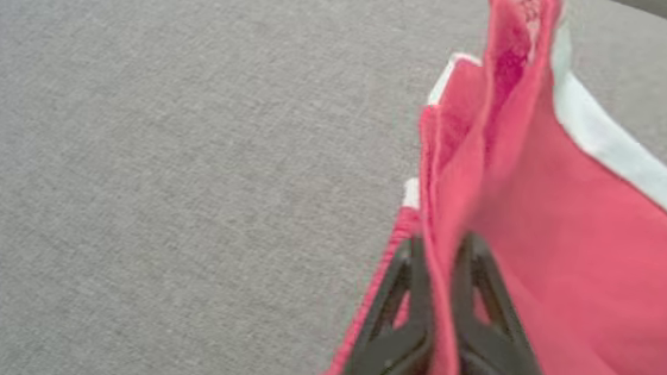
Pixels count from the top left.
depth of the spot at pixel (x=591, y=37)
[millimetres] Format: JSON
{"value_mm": 242}

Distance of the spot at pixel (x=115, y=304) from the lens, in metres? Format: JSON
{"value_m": 0.221}

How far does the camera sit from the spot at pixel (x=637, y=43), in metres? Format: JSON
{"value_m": 0.236}

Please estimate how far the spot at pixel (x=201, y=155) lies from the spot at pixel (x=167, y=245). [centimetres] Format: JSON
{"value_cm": 4.0}

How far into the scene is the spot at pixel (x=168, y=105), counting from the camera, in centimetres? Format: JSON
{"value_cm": 26.6}

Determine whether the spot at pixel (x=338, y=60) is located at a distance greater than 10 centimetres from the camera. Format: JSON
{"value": true}

